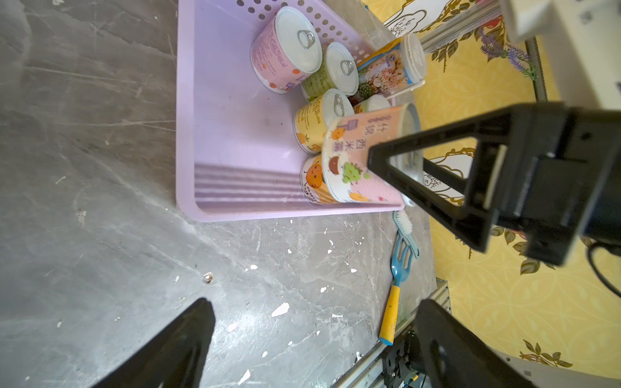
In the depth comparison of the spot at (x=157, y=14) and the spot at (x=361, y=262), the closer one is the spot at (x=157, y=14).
Between the spot at (x=278, y=321) and the spot at (x=527, y=230), the greater distance from the camera belongs to the spot at (x=278, y=321).
The estimated depth of the spot at (x=490, y=343) from the camera is 618 millimetres.
